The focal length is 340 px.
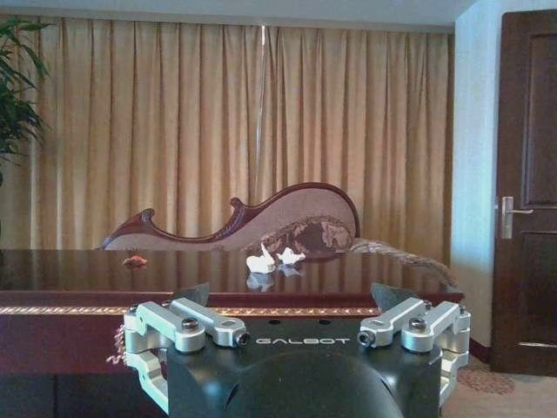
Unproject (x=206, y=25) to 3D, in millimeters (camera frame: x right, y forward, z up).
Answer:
(-539, 2668, 1463)

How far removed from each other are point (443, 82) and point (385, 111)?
1.809ft

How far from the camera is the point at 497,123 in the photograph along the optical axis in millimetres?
1916

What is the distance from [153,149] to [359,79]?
174.4cm

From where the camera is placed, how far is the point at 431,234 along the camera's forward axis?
2841 mm

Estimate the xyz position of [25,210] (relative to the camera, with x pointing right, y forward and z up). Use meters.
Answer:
(-1.932, 2.611, 0.006)

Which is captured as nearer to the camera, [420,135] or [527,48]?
[527,48]

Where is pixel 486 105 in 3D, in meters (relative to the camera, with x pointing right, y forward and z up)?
(1.277, 2.045, 0.638)

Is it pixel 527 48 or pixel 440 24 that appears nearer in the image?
pixel 527 48

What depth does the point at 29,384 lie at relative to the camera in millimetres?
979

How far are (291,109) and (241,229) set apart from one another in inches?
44.92

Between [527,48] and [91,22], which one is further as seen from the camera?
[91,22]

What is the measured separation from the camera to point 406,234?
2.821m

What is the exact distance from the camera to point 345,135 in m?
2.789

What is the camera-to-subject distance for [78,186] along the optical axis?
8.669ft

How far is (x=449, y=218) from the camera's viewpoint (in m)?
2.833

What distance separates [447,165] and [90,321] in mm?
2895

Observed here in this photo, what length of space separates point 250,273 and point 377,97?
2.462m

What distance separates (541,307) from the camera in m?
1.863

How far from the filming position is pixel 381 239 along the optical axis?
2824mm

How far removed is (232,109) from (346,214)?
49.08 inches

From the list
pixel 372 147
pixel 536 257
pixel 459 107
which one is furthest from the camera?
pixel 372 147

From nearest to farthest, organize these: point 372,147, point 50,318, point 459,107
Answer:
point 50,318 < point 459,107 < point 372,147
